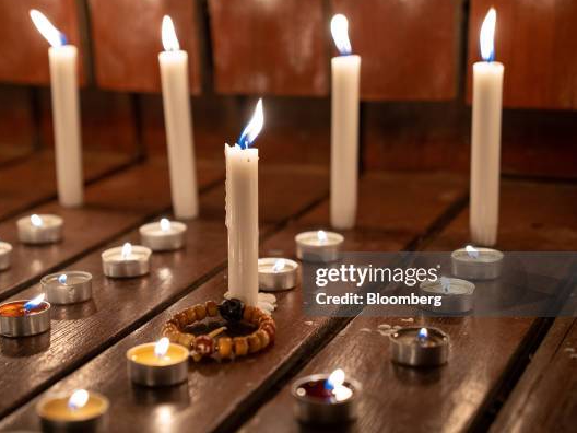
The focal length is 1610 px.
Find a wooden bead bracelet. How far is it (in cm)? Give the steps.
Position in the image: (222, 342)
Endpoints: (162, 329), (274, 329)
Span in the image = 274 - 162 = 112 px
True span ≈ 7.4 cm
Depth = focal length × true span / span in the image = 1610 × 7.4 / 112 = 106.4 cm
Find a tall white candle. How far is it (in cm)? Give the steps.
Position in the image: (485, 140)
Endpoints: (483, 245), (492, 9)
Span in the image = √((492 - 483)² + (245 - 9)²) = 236 px
True span ≈ 18.4 cm
Depth = focal length × true span / span in the image = 1610 × 18.4 / 236 = 125.5 cm
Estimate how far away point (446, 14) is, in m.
1.40
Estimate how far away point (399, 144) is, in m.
1.50
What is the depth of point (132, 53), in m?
1.55
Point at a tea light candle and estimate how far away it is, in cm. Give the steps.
Position in the image: (326, 398)
Endpoints: (294, 400), (358, 395)
Span in the image = √((358 - 294)² + (400 - 395)²) = 64 px
True span ≈ 3.9 cm
Depth = focal length × true span / span in the image = 1610 × 3.9 / 64 = 98.1 cm
